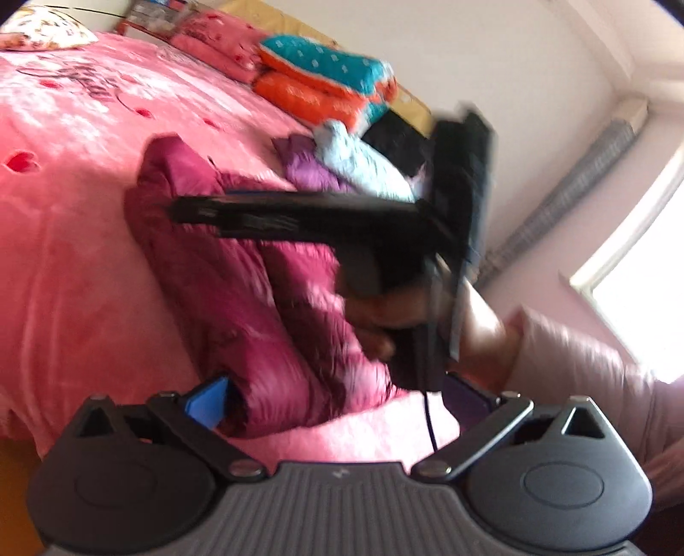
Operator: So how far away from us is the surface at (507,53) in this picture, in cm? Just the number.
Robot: 137
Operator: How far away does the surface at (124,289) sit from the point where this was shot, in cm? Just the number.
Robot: 19
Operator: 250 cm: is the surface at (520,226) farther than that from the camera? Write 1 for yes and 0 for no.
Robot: 0
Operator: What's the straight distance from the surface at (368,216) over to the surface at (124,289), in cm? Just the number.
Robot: 18
